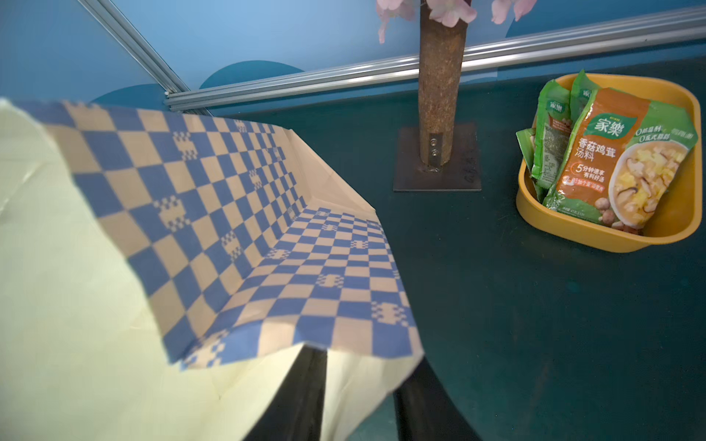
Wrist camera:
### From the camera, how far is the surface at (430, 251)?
14.8 inches.

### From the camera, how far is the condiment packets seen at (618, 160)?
11.4 inches.

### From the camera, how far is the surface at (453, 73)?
11.9 inches.

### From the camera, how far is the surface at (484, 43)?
18.0 inches.

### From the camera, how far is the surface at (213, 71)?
24.5 inches.

